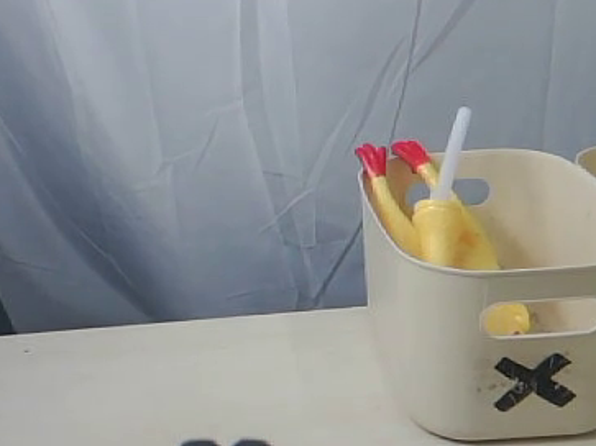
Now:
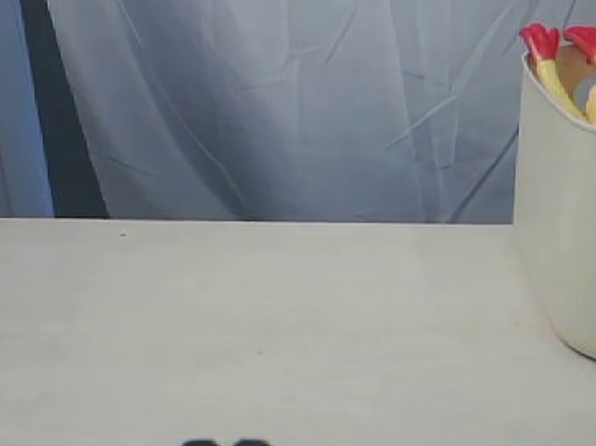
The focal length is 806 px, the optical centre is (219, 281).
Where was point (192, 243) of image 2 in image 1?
[92, 353]
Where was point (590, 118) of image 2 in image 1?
[417, 232]
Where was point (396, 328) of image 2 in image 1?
[278, 424]
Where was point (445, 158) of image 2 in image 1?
[309, 240]
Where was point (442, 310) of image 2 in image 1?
[315, 401]
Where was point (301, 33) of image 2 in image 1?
[170, 143]
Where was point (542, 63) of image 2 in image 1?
[375, 179]
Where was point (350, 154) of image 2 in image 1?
[226, 243]
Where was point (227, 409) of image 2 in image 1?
out of view
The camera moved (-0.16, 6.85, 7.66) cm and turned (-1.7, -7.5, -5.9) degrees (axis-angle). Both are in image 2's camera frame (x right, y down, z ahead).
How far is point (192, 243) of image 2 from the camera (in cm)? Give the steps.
In image 1: (92, 353)
Lens distortion: small
Without the rotation = (92, 353) rotated by (1.7, 7.5, 5.9) degrees = (193, 320)
Shift in y = 320 - 243 = 77 px
Pixels from centre = 320 - 281 = 39 px
Depth = (focal length · move down - pixels from centre · move ahead) / shift = (806 · 6.85 - 39 · 7.66) / 77 = (5521.1 - 298.74) / 77 = 5222.36 / 77 = 67.8 cm
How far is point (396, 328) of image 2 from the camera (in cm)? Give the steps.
In image 1: (278, 424)
Lens distortion: small
Without the rotation = (278, 424) rotated by (1.7, 7.5, 5.9) degrees = (371, 413)
Shift in y = 413 - 328 = 85 px
Pixels from centre = 413 - 281 = 132 px
Depth = (focal length · move down - pixels from centre · move ahead) / shift = (806 · 6.85 - 132 · 7.66) / 85 = (5521.1 - 1011.12) / 85 = 4509.98 / 85 = 53.1 cm
